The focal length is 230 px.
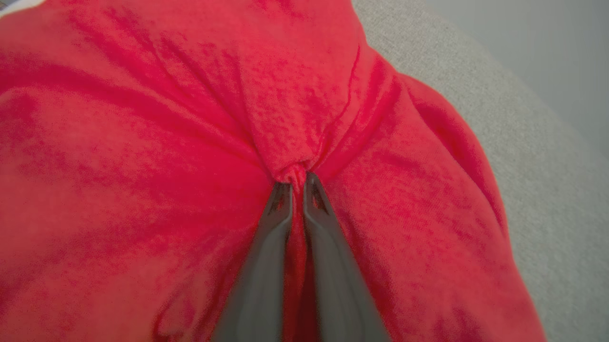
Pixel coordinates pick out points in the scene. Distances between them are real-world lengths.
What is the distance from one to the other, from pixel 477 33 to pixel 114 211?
0.903ft

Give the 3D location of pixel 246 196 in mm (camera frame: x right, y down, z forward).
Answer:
(-24, 14, 98)

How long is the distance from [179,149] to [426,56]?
16.3 centimetres

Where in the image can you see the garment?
(142,142)

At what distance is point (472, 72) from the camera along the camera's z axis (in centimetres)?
16.1

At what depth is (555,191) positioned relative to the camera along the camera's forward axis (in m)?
0.135

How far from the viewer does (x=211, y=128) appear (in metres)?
0.104

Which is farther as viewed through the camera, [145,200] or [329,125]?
[329,125]

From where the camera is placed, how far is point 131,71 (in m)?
0.104

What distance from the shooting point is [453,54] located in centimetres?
16.5

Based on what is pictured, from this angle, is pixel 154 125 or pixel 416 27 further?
pixel 416 27

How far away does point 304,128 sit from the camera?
0.106m

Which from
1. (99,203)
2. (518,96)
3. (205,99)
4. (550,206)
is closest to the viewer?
(99,203)

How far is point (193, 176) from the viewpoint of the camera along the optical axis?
0.097 m

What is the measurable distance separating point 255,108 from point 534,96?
0.688 feet

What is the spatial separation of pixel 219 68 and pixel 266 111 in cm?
3.1

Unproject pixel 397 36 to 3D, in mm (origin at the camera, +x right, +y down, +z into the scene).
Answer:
(65, -89, 159)

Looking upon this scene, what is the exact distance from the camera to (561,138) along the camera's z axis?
0.513 feet
